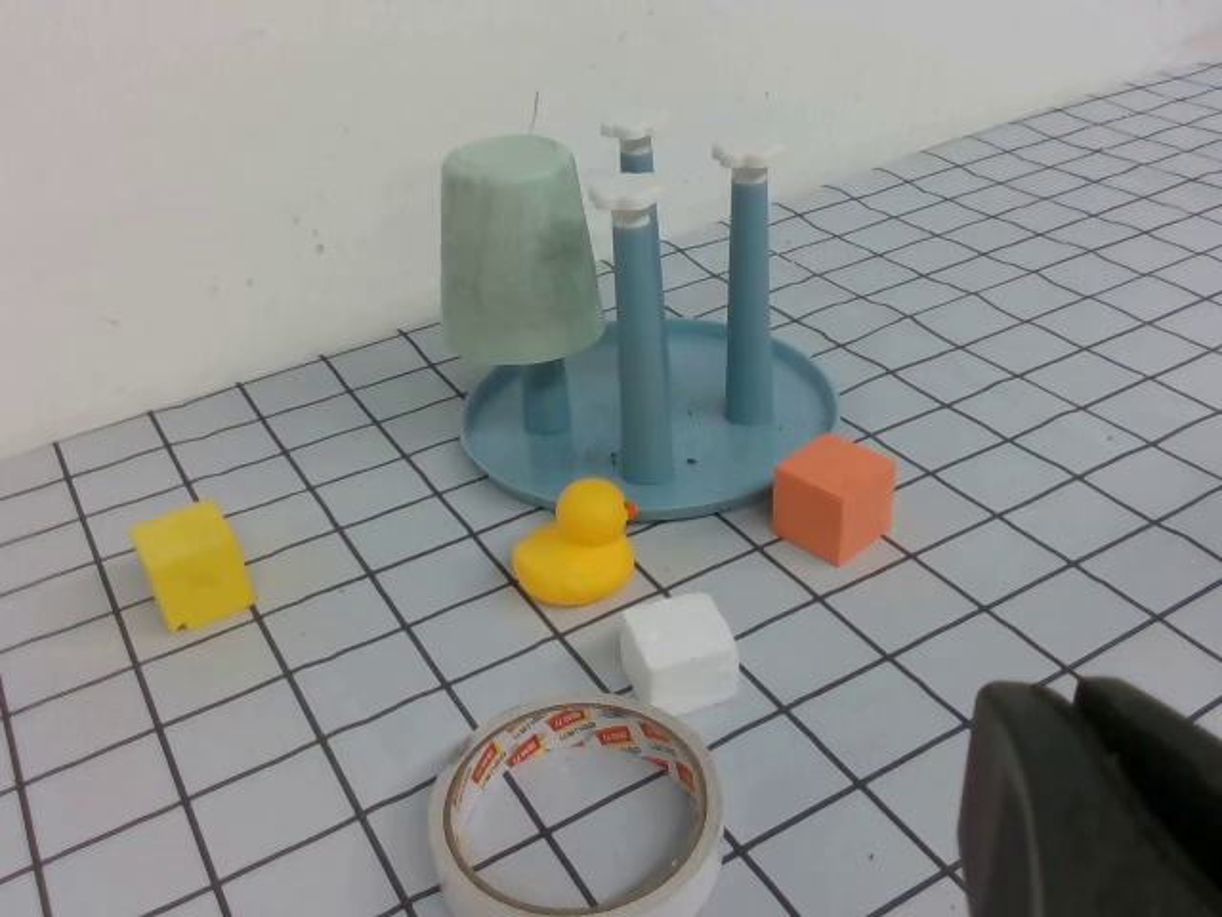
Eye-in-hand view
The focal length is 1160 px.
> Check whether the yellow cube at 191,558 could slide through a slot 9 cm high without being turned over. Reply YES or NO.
YES
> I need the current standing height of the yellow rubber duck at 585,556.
4.4 cm
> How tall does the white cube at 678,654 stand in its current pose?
3.1 cm
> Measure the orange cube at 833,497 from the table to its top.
4.3 cm
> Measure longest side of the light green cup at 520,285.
10.5 cm
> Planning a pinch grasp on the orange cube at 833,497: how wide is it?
5.4 cm
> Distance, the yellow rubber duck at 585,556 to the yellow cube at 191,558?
15.9 cm
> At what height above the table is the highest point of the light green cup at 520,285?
14.8 cm
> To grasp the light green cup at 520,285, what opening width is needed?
7.0 cm
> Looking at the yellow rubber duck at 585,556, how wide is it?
5.4 cm
